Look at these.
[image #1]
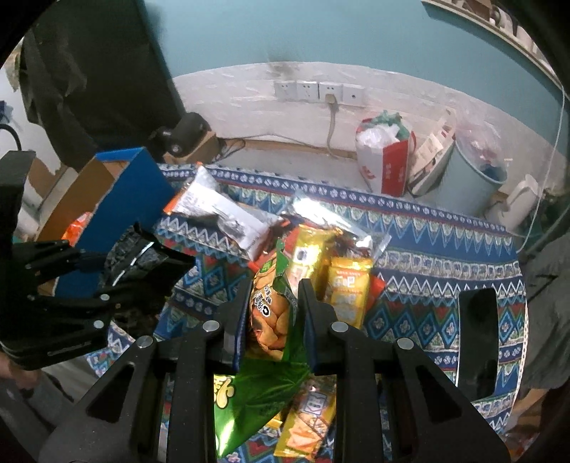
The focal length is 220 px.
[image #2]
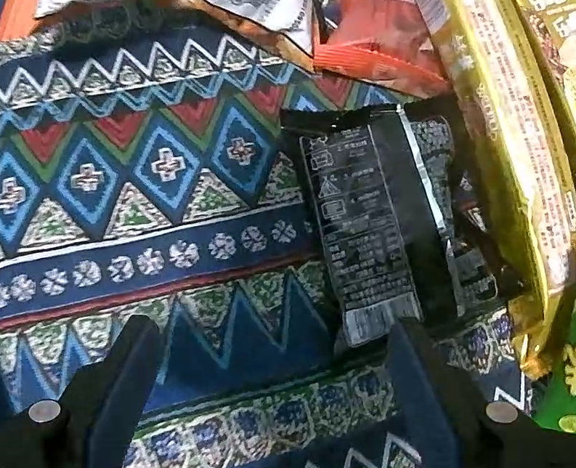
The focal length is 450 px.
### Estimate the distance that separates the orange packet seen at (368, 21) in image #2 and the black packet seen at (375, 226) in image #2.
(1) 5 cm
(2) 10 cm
(2) 10 cm

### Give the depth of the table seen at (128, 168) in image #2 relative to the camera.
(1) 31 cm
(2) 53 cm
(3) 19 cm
(3) 19 cm

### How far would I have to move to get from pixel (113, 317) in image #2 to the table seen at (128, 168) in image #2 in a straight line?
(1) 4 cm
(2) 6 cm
(2) 6 cm

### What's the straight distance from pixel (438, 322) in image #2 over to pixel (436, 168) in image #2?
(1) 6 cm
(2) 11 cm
(1) 6 cm

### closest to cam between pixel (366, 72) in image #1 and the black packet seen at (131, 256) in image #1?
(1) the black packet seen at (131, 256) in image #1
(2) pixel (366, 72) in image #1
(1) the black packet seen at (131, 256) in image #1

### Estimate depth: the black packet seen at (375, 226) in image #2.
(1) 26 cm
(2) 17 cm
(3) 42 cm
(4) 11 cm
(2) 17 cm

